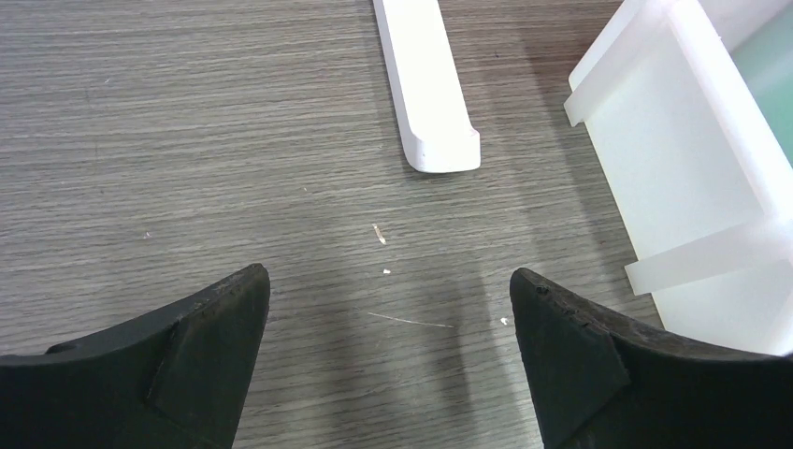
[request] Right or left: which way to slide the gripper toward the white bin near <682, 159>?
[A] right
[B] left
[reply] [A] right
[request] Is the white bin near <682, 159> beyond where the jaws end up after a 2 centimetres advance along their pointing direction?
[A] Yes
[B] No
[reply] [A] Yes
